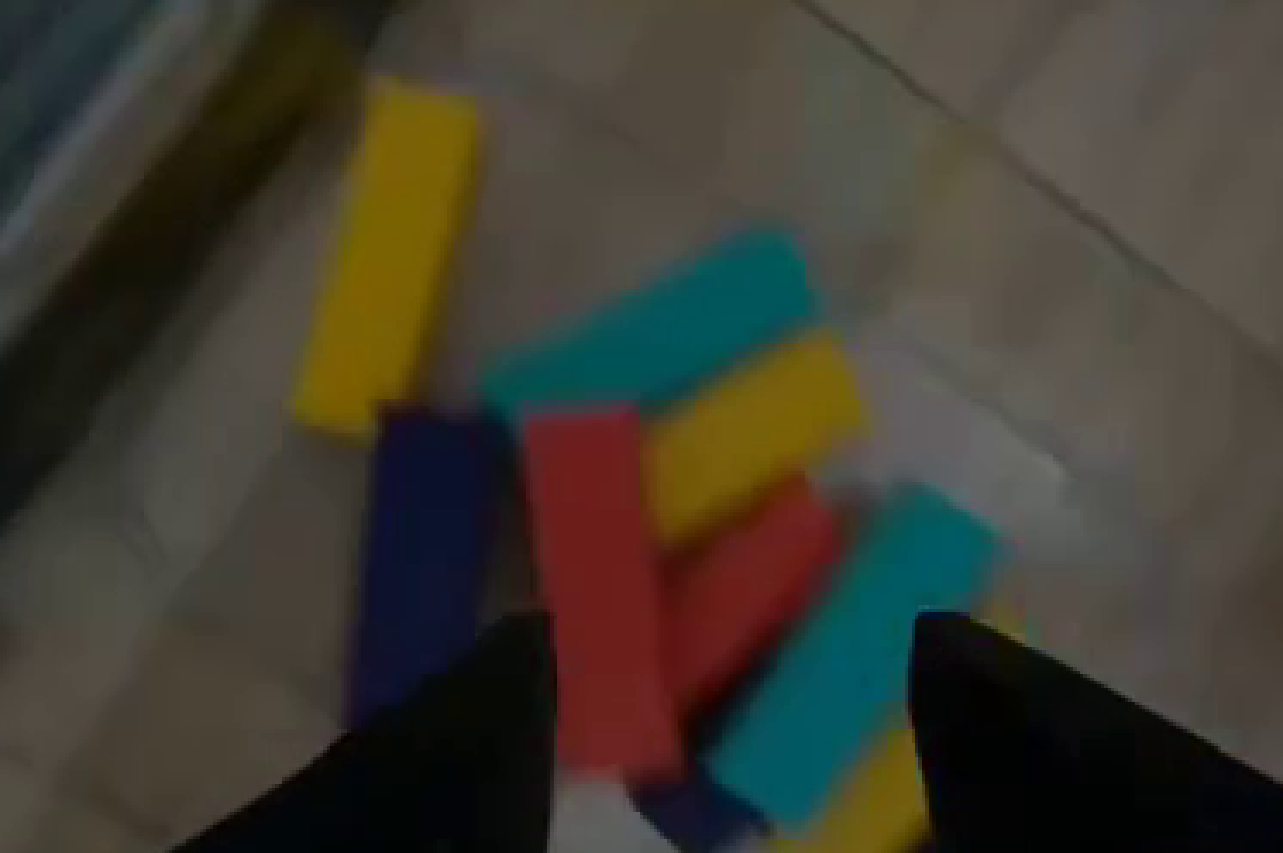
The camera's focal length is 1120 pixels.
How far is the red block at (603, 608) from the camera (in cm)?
22.4
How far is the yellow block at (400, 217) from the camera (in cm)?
23.6
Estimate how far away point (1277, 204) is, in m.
0.270
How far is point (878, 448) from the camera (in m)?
0.260
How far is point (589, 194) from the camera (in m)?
0.255
